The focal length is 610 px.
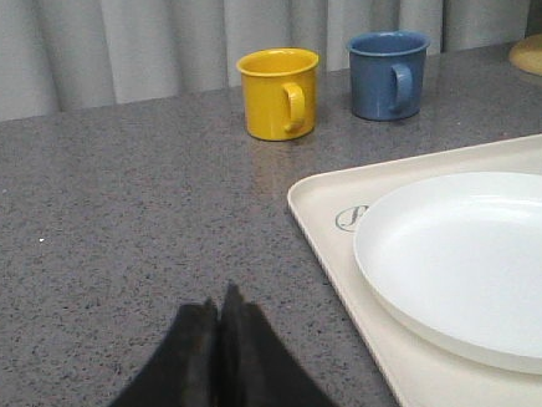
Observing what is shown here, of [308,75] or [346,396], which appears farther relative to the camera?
[308,75]

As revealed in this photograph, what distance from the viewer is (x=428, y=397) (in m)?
0.305

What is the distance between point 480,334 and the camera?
339 millimetres

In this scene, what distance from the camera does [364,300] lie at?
14.51 inches

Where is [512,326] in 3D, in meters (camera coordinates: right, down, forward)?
(0.130, 0.067, 0.343)

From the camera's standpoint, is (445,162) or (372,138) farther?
(372,138)

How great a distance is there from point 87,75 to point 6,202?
24.3cm

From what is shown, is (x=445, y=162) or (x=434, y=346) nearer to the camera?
(x=434, y=346)

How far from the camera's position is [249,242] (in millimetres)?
436

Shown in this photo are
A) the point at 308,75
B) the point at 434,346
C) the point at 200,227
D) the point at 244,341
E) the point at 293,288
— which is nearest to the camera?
the point at 244,341

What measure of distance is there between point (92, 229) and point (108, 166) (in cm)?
11.7

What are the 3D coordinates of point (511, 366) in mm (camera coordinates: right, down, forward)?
(117, 79, 309)

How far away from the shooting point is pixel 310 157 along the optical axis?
0.554 metres

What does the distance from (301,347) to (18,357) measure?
0.164 meters

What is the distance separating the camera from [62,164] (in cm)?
57.6

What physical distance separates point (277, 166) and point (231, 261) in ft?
0.493

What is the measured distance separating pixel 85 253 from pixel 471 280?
0.261 meters

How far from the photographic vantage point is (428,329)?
32.2 centimetres

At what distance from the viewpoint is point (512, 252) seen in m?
0.402

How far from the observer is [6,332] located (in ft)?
1.192

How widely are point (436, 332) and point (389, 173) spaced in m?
0.203

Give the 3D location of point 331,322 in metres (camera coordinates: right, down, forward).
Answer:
(0.035, 0.069, 0.358)

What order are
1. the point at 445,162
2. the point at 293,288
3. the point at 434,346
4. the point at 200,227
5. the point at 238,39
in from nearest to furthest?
1. the point at 434,346
2. the point at 293,288
3. the point at 200,227
4. the point at 445,162
5. the point at 238,39
